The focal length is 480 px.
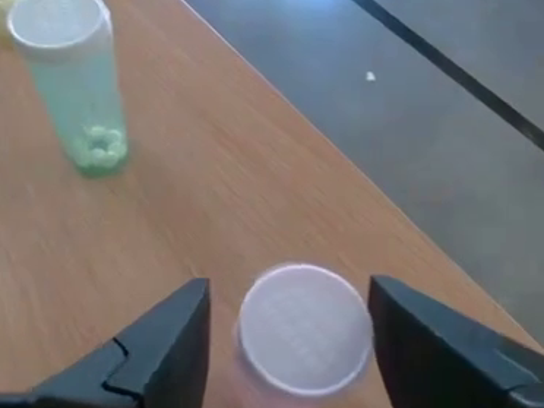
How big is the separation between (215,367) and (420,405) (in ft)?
0.256

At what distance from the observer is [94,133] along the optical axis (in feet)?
0.541

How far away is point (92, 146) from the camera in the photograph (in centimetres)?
17.0

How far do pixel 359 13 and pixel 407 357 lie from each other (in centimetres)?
192.7

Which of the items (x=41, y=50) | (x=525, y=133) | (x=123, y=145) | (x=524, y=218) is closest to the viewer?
(x=41, y=50)

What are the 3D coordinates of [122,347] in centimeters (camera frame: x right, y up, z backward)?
(-2.2, -2.1, -7.0)

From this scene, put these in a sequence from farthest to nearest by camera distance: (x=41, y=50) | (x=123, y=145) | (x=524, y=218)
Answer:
(x=524, y=218), (x=123, y=145), (x=41, y=50)

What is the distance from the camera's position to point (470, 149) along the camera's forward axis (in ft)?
4.981

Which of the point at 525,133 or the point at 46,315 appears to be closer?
the point at 46,315

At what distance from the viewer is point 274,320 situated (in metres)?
0.092

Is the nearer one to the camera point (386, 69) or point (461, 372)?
point (461, 372)

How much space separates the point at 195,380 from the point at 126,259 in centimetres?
8.4

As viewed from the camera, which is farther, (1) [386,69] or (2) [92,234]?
(1) [386,69]

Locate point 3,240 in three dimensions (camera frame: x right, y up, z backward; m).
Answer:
(-0.092, -0.013, -0.159)

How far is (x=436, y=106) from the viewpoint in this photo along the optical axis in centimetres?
160.8

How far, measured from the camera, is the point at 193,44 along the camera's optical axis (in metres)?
0.220

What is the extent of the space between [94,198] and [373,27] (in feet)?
5.942

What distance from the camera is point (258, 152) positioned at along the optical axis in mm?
190

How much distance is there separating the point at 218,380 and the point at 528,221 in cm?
146.2

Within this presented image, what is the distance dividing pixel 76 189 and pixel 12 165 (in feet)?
0.090

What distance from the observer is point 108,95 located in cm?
15.5

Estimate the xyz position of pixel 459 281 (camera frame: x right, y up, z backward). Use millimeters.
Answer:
(66, -28, -170)

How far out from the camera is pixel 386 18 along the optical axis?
1.830 metres
